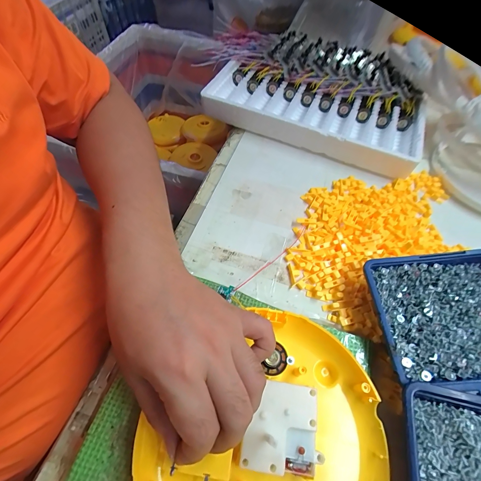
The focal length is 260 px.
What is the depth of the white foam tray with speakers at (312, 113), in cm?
44.3
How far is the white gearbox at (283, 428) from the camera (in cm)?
19.9
